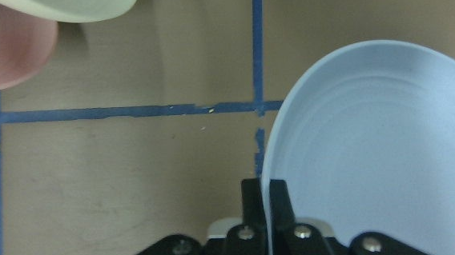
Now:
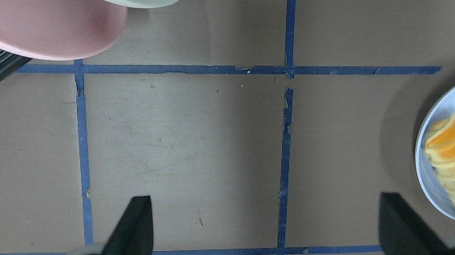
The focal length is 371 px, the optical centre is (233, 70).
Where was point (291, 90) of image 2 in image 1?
[262, 131]
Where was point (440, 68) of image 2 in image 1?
hidden
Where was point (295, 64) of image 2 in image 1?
[265, 98]
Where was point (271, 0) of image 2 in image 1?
[233, 25]
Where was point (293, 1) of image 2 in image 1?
[259, 26]
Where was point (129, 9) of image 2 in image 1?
[60, 39]
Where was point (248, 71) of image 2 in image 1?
[211, 110]
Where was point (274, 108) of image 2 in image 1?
[243, 154]
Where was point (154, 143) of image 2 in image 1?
[93, 209]
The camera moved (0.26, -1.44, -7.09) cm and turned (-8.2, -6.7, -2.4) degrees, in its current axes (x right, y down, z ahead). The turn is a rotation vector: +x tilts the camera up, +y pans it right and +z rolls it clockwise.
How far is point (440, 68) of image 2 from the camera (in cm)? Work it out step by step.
Same point in image 1: hidden, so can't triangulate
Depth ≈ 44.9 cm
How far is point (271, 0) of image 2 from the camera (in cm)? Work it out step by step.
Same point in image 1: (233, 25)
Lens distortion: small
Without the rotation = (233, 25) rotated by (8.2, 6.7, 2.4) degrees = (280, -30)
Shift in y = -30 - 0 = -30 px
Pixels from centre = -30 - 70 = -100 px
Depth = (focal length * move down - pixels from centre * move ahead) / shift = (371 * (-1.44) - (-100) * (-7.09)) / (-30) = (-534.24 - 709) / (-30) = -1243.24 / (-30) = 41.4 cm
